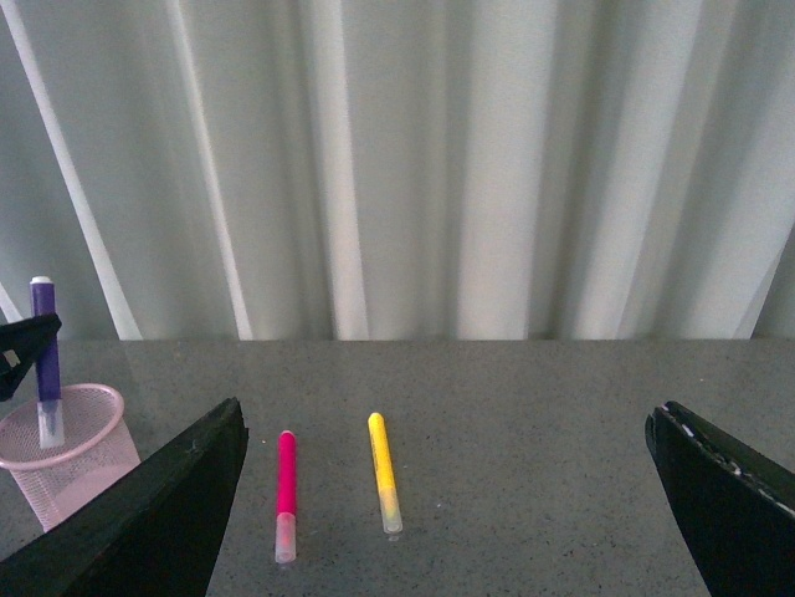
1. Suppose you drive the end effector forward by 40 centimetres. Would you still come up short of the purple pen at (42, 289)?
No
2. Suppose you drive the end effector forward by 30 centimetres. Would you still come up short of the pink pen at (286, 498)?
No
3. Am I to the right of the purple pen at (42, 289), meaning I should slide left?
Yes
4. Could you tell me how far to the left or right the pink pen at (286, 498) is from the fingers (centimetres)? Number only. Count right as positive.
-10.4
